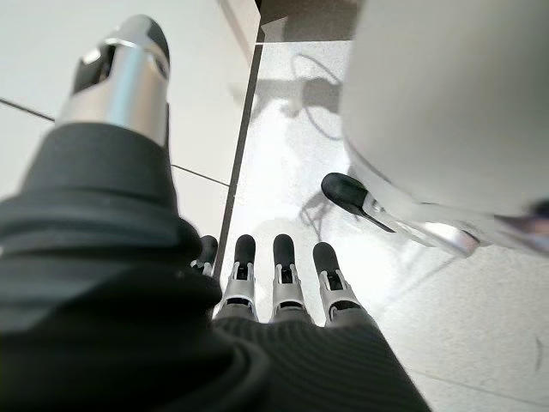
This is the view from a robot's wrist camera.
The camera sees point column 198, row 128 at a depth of 467 mm.
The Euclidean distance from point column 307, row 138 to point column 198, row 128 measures 308 mm.
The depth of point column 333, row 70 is 686 mm.
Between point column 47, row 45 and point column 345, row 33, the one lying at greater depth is point column 345, row 33.
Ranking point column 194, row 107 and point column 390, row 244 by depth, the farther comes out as point column 390, row 244.
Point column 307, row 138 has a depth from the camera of 674 mm.
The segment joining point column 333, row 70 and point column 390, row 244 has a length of 440 mm.
